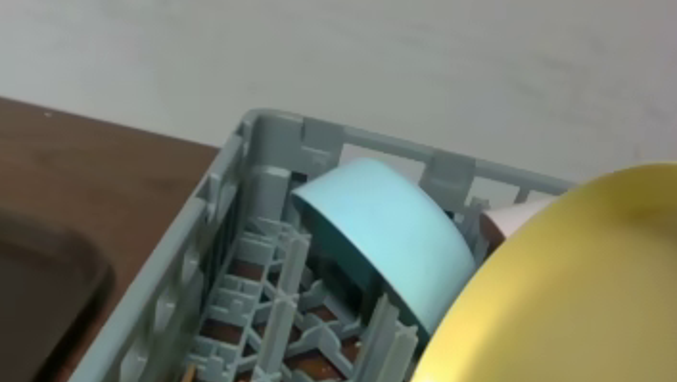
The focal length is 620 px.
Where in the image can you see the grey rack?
(221, 225)

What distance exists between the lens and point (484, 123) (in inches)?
23.05

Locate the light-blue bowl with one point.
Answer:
(376,240)

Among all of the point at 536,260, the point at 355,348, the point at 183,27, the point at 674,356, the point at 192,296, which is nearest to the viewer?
the point at 674,356

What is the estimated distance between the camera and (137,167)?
52.7cm

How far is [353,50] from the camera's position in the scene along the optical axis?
558mm

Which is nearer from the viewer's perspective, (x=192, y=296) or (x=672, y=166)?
(x=672, y=166)

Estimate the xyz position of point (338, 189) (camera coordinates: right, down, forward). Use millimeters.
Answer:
(-1, -1, 333)

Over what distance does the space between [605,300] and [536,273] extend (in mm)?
42

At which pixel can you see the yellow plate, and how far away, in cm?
(606, 358), 23.6 cm

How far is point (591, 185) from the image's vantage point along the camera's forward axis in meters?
0.26

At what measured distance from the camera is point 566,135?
59.0 centimetres

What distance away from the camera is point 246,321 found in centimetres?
36.8

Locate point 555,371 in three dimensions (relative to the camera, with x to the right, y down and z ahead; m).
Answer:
(0.085, 0.072, 0.256)

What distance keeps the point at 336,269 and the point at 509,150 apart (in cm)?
24.5

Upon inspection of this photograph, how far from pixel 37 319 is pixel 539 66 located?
1.475ft

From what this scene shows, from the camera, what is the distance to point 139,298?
225mm

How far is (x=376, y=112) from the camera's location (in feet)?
1.90

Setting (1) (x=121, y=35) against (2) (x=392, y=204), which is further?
(1) (x=121, y=35)

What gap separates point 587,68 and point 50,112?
49.0 cm
